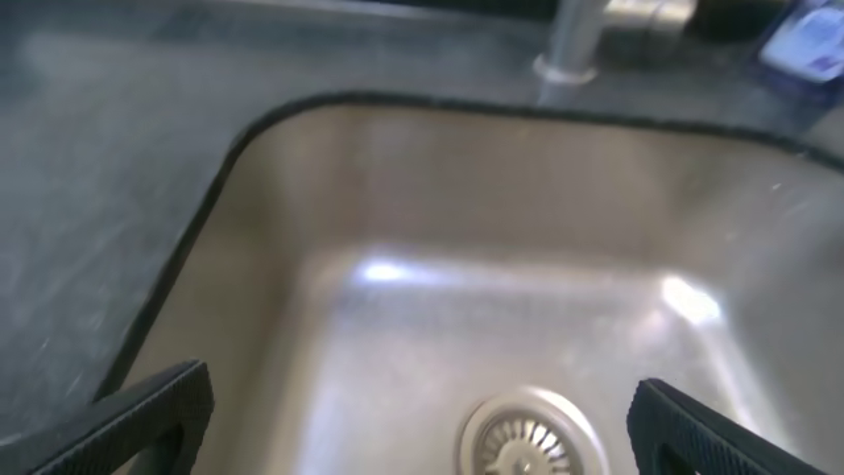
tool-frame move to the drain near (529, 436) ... 8.5 cm to the right; 22.4 cm down; 16.2 cm forward
